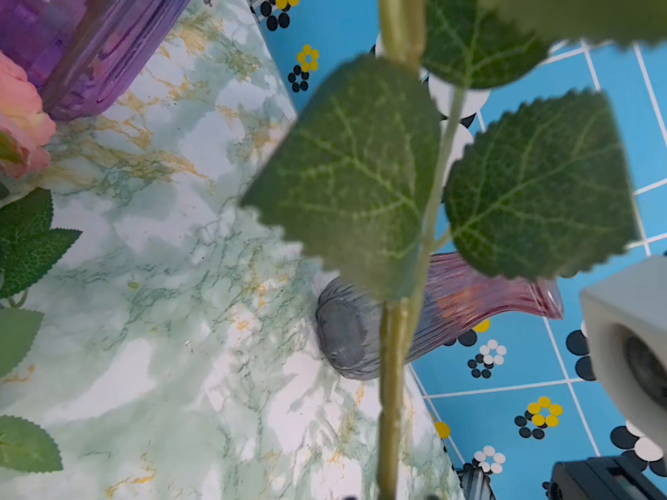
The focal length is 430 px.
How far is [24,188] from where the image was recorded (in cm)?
26.2

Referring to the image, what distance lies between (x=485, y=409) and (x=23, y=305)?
0.577 metres

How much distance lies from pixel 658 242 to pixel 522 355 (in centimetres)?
21.5

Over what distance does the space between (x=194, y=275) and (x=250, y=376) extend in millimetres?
85

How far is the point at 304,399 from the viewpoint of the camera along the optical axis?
380 millimetres

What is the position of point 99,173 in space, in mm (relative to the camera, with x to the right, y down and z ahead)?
(-150, -45, 302)

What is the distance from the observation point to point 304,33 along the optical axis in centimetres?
61.5

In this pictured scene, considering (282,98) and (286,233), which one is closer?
(286,233)

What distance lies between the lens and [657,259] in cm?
8.6

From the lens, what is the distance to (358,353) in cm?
40.6

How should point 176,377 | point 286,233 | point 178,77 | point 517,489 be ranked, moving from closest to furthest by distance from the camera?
point 286,233 < point 176,377 < point 178,77 < point 517,489

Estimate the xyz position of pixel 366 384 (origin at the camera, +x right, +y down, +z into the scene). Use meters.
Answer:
(0.039, 0.140, 0.467)

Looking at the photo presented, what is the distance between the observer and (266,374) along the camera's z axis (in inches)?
14.01

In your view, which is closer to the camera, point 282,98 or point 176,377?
point 176,377

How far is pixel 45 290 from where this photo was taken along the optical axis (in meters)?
0.249

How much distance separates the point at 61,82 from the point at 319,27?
0.414 m

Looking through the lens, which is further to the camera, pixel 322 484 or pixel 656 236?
pixel 656 236

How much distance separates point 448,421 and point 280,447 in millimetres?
395

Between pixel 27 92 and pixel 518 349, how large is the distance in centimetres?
57.2

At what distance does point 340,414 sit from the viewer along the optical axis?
0.413 meters

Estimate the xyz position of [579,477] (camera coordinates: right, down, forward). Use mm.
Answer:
(79, 68, 125)

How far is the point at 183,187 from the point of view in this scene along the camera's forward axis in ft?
1.167

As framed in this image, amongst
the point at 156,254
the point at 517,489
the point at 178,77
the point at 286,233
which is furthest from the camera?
the point at 517,489
